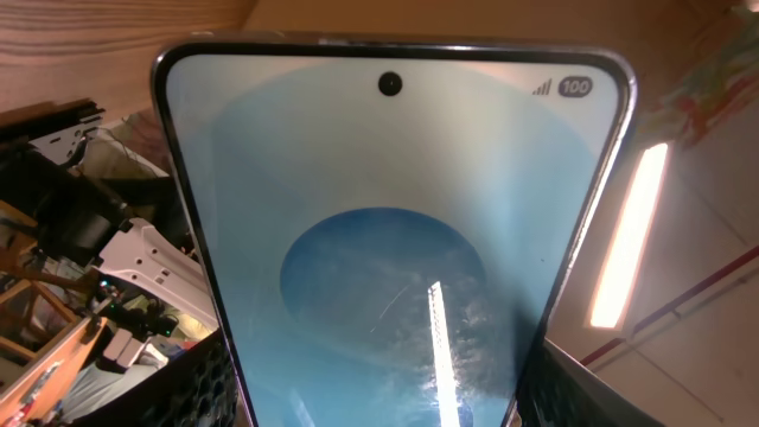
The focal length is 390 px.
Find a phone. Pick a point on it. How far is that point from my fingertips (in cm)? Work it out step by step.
Where the fingertips would meet: at (376, 350), depth ≈ 9.5 cm
Phone: at (391, 165), depth ≈ 6.1 cm
Forward = object depth − fingertip depth = 6.1 − 9.5 = -3.4 cm
Right of the fingertips ≈ 0.3 cm
Down from the fingertips ≈ -4.2 cm
Total distance = √(forward² + right² + down²) = √((-3.4)² + 0.3² + (-4.2)²) = 5.4 cm
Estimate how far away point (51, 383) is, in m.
1.330
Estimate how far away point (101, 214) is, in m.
0.432
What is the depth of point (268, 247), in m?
0.071
